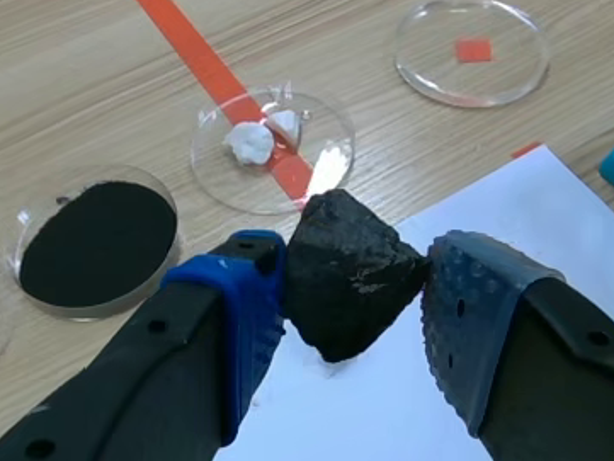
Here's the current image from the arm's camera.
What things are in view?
A gripper holding a black rock, a dish of black material, a clear dish with white lumps, another clear dish, orange-red tape and a sheet of white paper on a wooden surface.
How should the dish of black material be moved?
Grip it gently by the rim and keep it level so nothing spills.
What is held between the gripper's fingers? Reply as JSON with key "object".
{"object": "black angular rock"}
Who is nearer to the camera, the surface at (5,392) or the surface at (414,102)? Use a full sentence.
In the comparison between the surface at (5,392) and the surface at (414,102), the closer to the camera is the surface at (5,392).
